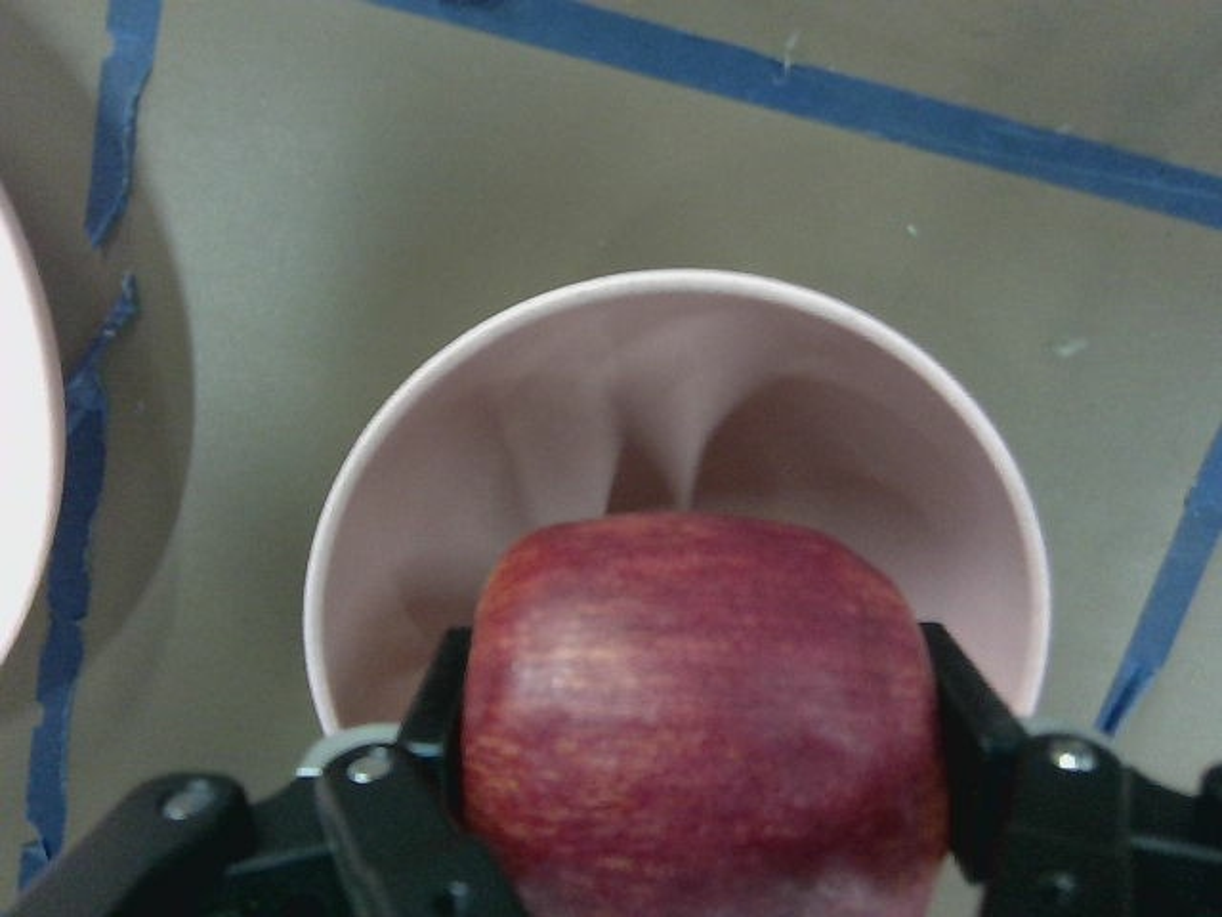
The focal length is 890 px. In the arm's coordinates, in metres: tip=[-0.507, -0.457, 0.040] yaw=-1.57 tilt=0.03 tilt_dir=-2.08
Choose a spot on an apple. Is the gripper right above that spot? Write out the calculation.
Apple: pixel (699, 660)
Spot straight below the gripper: (691, 672)
Offset right in the image ~ -0.001 m
Offset up in the image ~ 0.019 m
Image right, in the arm's axes = (cos(yaw), sin(yaw)) = (cos(-1.57), sin(-1.57)) = (0.001, -1.000)
Image up, in the arm's axes = (-sin(yaw), cos(yaw)) = (1.000, 0.001)
Move = offset right * image right + offset up * image up = -0.001 * (0.001, -1.000) + 0.019 * (1.000, 0.001) = (0.019, 0.001) m
New position = tip + move = (-0.507, -0.457) + (0.019, 0.001) = (-0.488, -0.456) m
Length of the move = sqrt(0.019**2 + 0.001**2) = 0.019 m
Lined up (within 0.02 m)? 0.019 < 0.02, so yes
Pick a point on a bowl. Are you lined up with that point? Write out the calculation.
Bowl: pixel (573, 411)
Spot straight below the gripper: (691, 672)
Offset right in the image ~ -0.022 m
Offset up in the image ~ 0.041 m
Image right, in the arm's axes = (cos(yaw), sin(yaw)) = (cos(-1.57), sin(-1.57)) = (0.001, -1.000)
Image up, in the arm's axes = (-sin(yaw), cos(yaw)) = (1.000, 0.001)
Move = offset right * image right + offset up * image up = -0.022 * (0.001, -1.000) + 0.041 * (1.000, 0.001) = (0.041, 0.022) m
New position = tip + move = (-0.507, -0.457) + (0.041, 0.022) = (-0.466, -0.435) m
Length of the move = sqrt(0.041**2 + 0.022**2) = 0.047 m
Lined up (within 0.02 m)? 0.047 >= 0.02, so no
